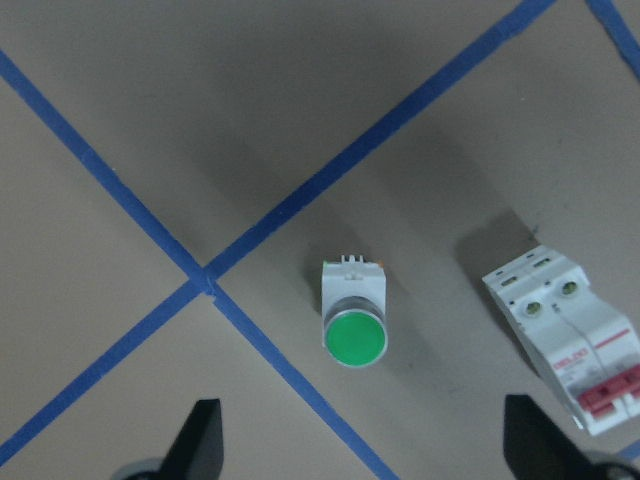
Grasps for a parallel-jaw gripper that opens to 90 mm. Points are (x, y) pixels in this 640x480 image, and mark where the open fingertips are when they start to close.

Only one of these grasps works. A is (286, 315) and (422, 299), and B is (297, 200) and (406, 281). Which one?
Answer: A

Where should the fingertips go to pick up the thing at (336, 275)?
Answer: [[300, 303], [404, 305]]

